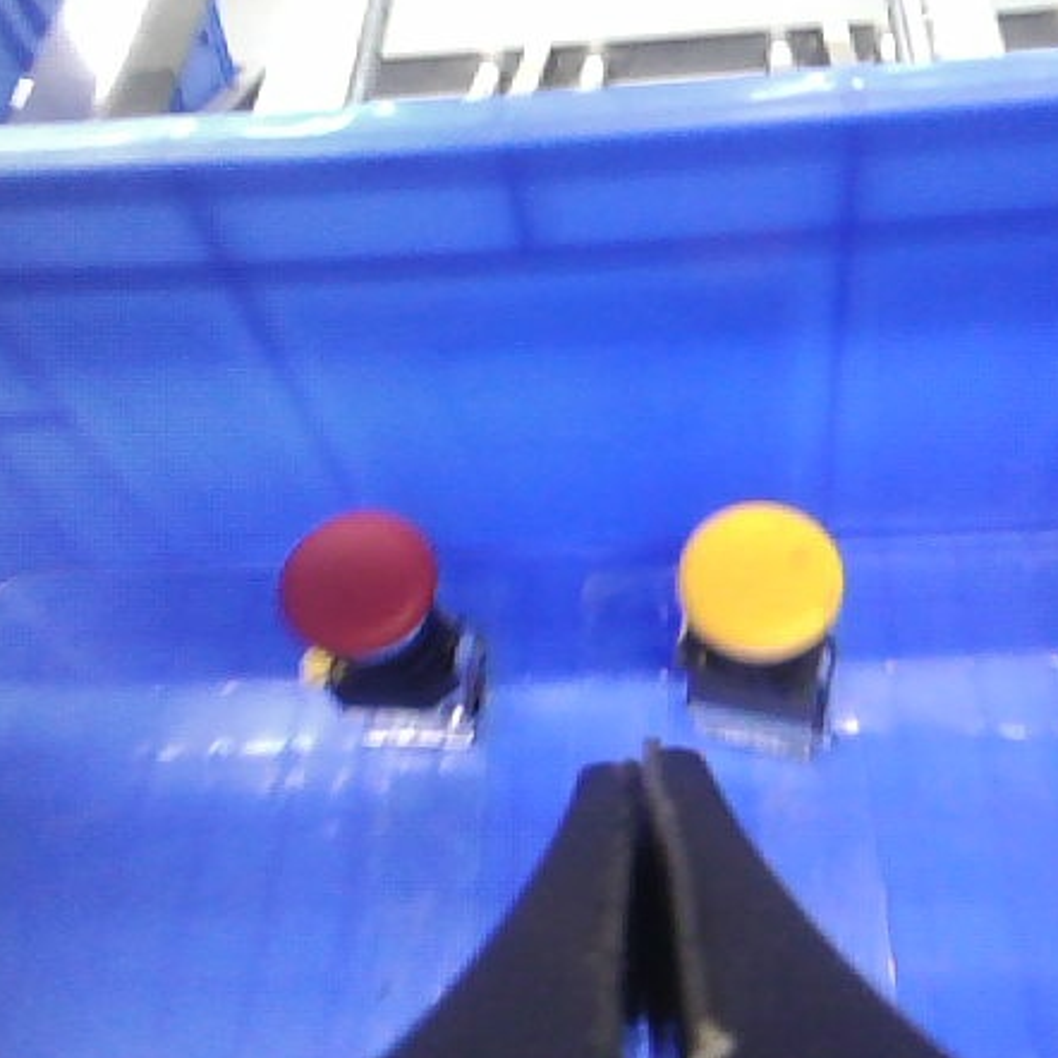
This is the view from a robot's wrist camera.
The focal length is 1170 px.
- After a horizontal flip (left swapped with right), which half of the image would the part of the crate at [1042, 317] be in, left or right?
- Left.
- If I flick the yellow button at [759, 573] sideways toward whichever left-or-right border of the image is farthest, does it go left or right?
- Left.
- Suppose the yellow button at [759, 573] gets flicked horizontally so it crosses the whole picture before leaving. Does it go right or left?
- Left.
